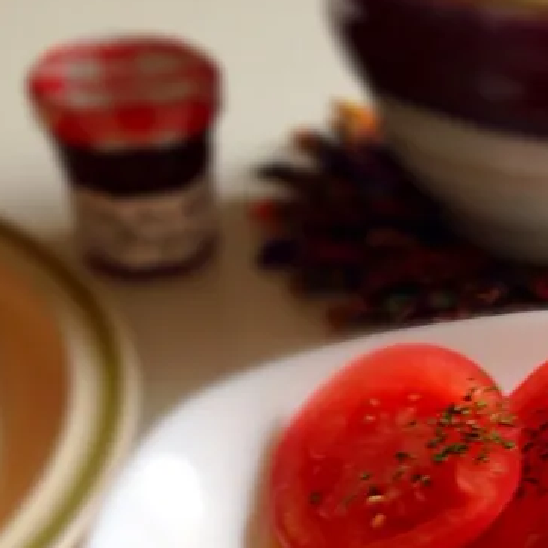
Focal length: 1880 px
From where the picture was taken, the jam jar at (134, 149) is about 40.0 centimeters away.
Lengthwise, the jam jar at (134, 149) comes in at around 5.3 centimeters.
